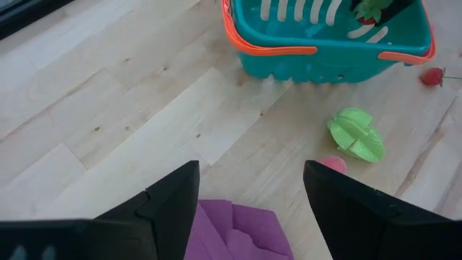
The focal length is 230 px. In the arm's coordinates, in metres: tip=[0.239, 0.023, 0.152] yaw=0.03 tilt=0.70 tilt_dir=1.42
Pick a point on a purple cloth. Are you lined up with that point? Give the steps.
Purple cloth: at (236, 231)
Going straight down, the gripper lands at: (220, 197)
Offset right in the image ≈ 0.008 m
Offset up in the image ≈ -0.031 m
Image right, in the arm's axes = (cos(yaw), sin(yaw)) = (cos(0.03), sin(0.03)) = (1.000, 0.030)
Image up, in the arm's axes = (-sin(yaw), cos(yaw)) = (-0.030, 1.000)
Move = offset right × image right + offset up × image up = 0.008 × (1.000, 0.030) + (-0.031) × (-0.030, 1.000) = (0.009, -0.031) m
Goal = tip + move = (0.239, 0.023) + (0.009, -0.031) = (0.248, -0.008) m
Length of the move = √(0.009² + (-0.031)²) = 0.032 m
Lined up (within 0.02 m)? 0.032 ≥ 0.02, so no
